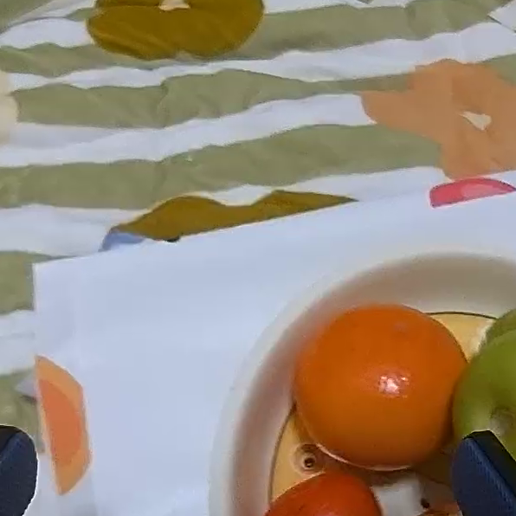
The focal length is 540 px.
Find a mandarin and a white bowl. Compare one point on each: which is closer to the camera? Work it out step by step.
Mandarin: pixel (377, 377), depth ≈ 15.7 cm
White bowl: pixel (429, 280), depth ≈ 21.3 cm
Compare the depths: 15.7 < 21.3
Answer: mandarin
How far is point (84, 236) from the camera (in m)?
0.506
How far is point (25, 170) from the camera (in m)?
0.545
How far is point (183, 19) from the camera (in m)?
0.693
